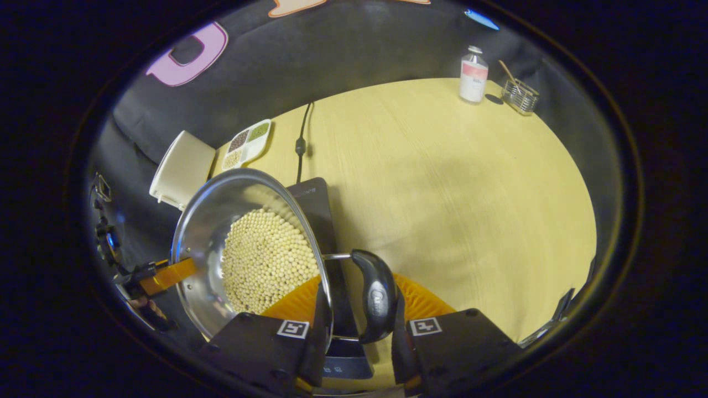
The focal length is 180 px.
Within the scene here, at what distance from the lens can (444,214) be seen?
226mm

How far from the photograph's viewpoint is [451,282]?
0.186 meters

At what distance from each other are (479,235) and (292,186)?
271 mm

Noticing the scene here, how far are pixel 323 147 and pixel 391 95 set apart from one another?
24.2cm

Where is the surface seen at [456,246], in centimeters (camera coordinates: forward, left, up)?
(20.4, -13.7, -6.5)

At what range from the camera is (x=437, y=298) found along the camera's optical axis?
0.303 feet

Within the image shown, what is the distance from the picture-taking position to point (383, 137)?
1.002 ft

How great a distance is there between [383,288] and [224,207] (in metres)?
0.228

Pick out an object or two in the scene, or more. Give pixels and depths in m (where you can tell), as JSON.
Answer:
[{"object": "small glass holder", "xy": [520, 95]}, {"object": "pot", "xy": [204, 220], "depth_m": 0.189}, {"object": "cooktop", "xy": [315, 204], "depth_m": 0.209}, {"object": "small bottle", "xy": [474, 74]}]

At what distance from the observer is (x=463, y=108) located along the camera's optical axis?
0.298 meters

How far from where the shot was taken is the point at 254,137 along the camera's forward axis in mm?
369

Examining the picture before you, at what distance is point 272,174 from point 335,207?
0.158 meters

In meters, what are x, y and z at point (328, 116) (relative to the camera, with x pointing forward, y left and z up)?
(0.368, 0.062, 0.232)

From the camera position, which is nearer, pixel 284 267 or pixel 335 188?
pixel 284 267

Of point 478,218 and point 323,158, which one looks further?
point 323,158

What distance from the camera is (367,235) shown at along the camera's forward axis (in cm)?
24.0

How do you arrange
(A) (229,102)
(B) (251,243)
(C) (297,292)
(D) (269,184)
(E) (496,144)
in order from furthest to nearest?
(A) (229,102) → (E) (496,144) → (B) (251,243) → (D) (269,184) → (C) (297,292)

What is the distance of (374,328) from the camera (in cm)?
8.8
